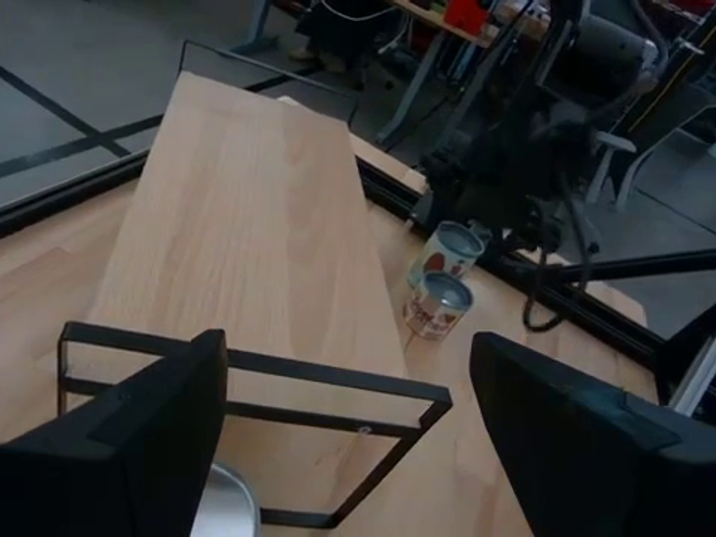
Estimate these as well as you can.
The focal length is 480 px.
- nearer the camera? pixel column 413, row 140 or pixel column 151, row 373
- Pixel column 151, row 373
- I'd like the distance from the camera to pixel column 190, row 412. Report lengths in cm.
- 7.8 cm
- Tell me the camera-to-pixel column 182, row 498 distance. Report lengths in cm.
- 7.7 cm
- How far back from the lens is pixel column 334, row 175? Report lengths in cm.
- 47.9 cm
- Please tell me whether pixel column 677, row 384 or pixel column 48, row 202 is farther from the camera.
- Pixel column 677, row 384
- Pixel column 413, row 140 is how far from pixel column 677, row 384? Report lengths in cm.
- 266.0 cm
